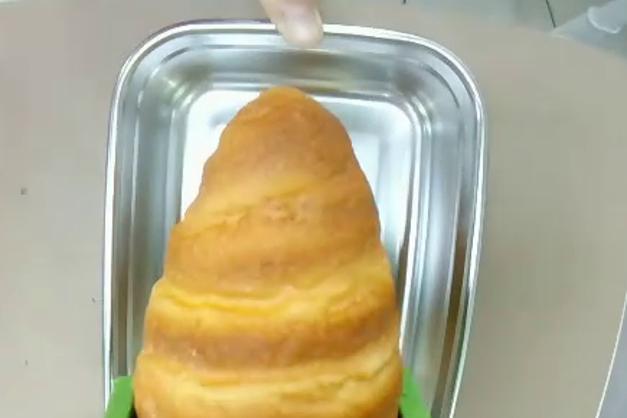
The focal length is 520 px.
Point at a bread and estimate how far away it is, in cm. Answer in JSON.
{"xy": [273, 329], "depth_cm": 10.4}
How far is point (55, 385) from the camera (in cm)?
24.7
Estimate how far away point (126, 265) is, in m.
0.19
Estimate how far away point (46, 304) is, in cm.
24.0
